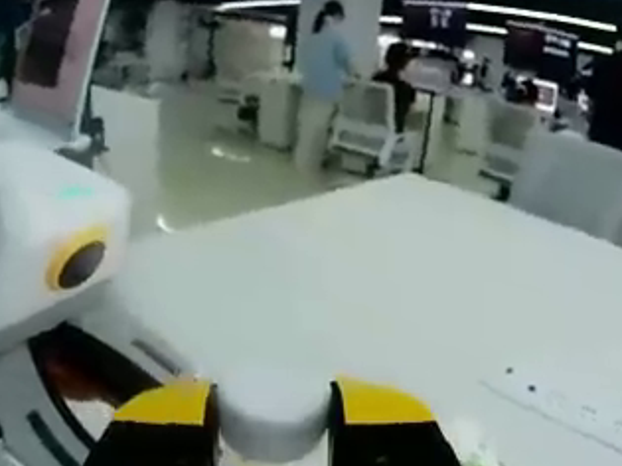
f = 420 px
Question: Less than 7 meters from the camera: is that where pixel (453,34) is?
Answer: yes

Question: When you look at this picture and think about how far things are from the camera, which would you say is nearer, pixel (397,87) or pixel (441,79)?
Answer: I'd say pixel (397,87).

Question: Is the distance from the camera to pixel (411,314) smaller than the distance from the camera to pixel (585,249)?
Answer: yes

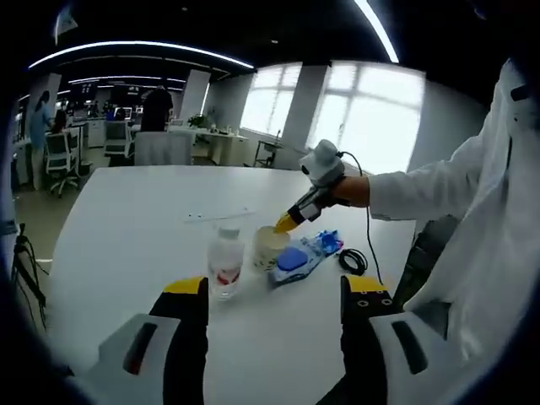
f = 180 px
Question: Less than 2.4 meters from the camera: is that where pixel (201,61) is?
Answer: no

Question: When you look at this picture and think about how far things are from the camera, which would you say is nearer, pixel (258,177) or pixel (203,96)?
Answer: I'd say pixel (258,177).

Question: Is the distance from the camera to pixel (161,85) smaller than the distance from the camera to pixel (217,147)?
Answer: yes

